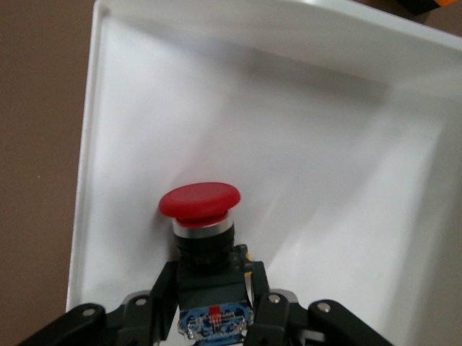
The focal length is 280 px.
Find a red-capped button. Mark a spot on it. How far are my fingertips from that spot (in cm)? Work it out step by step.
Where the fingertips would meet: at (214, 275), depth ≈ 16.4 cm
Red-capped button: at (201, 205), depth ≈ 12.5 cm
Ahead = object depth - fingertip depth = 12.5 - 16.4 = -3.9 cm
Right of the fingertips ≈ -0.3 cm
Down from the fingertips ≈ -4.6 cm
Straight-line distance = √(ahead² + right² + down²) = √((-3.9)² + (-0.3)² + (-4.6)²) = 6.0 cm
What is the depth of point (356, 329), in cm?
9.5
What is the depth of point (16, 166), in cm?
25.9
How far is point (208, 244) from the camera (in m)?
0.128
